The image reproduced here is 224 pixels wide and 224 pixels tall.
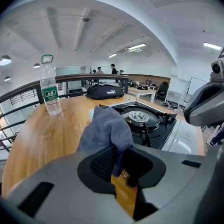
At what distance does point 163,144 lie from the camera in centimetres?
10.8

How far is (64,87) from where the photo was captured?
3.86 meters

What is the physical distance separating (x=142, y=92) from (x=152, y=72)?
11.872ft

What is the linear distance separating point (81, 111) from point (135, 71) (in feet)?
17.17

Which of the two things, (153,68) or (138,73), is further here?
(138,73)

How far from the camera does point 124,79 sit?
3.373ft

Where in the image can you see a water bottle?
(50, 89)

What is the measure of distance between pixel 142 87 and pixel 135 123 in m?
1.48

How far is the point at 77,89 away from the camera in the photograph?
4.99 m

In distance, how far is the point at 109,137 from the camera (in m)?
0.10

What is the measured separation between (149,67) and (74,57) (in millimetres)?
5291

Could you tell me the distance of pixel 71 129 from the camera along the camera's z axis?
0.25 m

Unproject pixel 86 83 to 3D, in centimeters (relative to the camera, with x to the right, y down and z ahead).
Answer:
(-172.7, -193.3, 419.1)

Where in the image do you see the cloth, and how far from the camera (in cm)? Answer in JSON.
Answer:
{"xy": [107, 128], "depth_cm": 10.6}

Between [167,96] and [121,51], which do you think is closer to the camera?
[167,96]

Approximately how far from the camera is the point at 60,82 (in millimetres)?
609

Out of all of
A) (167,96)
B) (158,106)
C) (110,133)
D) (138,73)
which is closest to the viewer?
(110,133)

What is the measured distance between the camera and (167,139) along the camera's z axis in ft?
0.38

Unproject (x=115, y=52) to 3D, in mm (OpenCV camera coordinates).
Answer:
(149, -4473, 3949)
